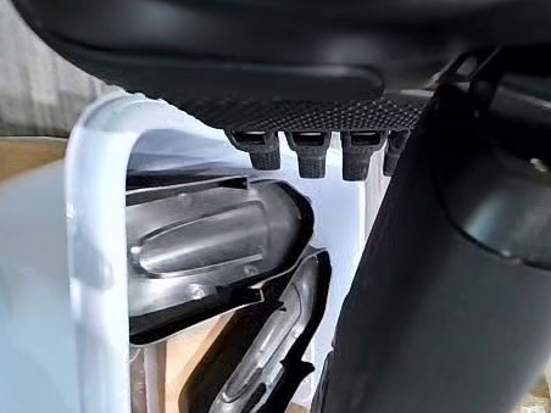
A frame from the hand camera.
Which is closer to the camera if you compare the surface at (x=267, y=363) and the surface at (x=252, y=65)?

Pretty sure it's the surface at (x=252, y=65).

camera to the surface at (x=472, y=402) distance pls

It's roughly 6.8 centimetres from the lens.

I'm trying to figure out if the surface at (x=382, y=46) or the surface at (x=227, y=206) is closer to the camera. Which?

The surface at (x=382, y=46) is in front.

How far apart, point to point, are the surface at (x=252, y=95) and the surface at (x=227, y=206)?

About 36.7 centimetres, straight-line.

